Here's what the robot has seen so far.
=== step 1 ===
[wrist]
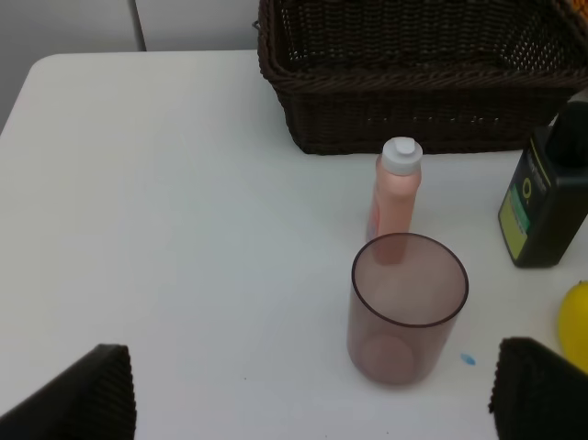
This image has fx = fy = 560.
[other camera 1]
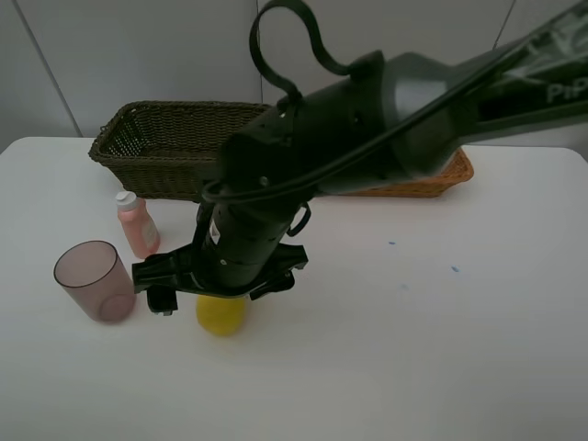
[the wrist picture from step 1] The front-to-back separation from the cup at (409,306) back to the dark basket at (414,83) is 9.3 centimetres.
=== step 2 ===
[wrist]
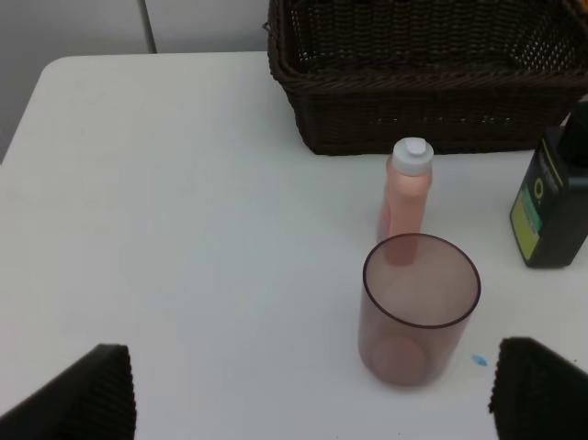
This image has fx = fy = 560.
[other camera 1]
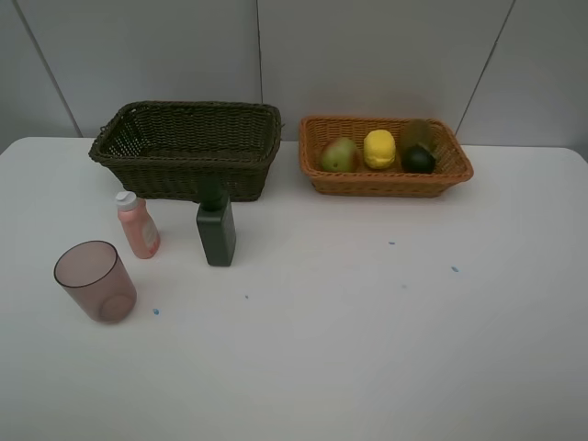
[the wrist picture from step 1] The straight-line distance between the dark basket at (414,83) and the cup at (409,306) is 20.0 centimetres.
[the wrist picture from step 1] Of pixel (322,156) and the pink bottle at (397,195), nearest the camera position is the pink bottle at (397,195).
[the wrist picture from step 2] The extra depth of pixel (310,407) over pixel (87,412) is 29.3 centimetres.
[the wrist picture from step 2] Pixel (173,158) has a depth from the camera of 55.3 centimetres.
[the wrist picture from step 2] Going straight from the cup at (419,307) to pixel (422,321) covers 1.5 centimetres.
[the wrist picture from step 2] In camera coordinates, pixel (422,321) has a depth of 41.2 centimetres.
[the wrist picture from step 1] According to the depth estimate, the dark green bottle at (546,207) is 40.2 centimetres from the camera.
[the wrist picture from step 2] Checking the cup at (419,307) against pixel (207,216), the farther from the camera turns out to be pixel (207,216).
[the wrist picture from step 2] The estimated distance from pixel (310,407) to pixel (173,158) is 28.6 centimetres.
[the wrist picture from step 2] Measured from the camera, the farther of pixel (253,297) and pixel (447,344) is pixel (253,297).
